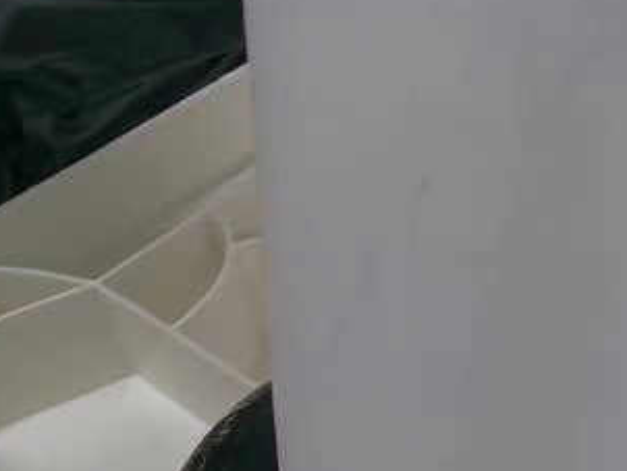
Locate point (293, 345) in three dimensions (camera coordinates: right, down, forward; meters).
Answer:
(-0.001, 0.008, 0.061)

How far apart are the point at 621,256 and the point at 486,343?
0.40 inches

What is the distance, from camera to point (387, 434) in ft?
0.179

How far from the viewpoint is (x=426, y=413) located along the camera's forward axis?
2.10 inches

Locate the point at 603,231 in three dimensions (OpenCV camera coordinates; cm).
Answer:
(1.8, 0.0, 5.1)

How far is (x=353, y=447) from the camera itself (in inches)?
2.20

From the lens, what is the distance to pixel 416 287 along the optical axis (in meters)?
0.054

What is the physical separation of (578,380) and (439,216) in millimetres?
14

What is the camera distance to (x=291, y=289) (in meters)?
0.061

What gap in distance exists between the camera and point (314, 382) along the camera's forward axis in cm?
5.9

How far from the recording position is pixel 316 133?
5.8 centimetres

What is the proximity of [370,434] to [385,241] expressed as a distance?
0.042 feet

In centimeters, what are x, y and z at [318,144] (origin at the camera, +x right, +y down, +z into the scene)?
(0.0, -0.6, 5.8)

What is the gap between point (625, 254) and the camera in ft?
0.167

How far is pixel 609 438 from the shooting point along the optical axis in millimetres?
51
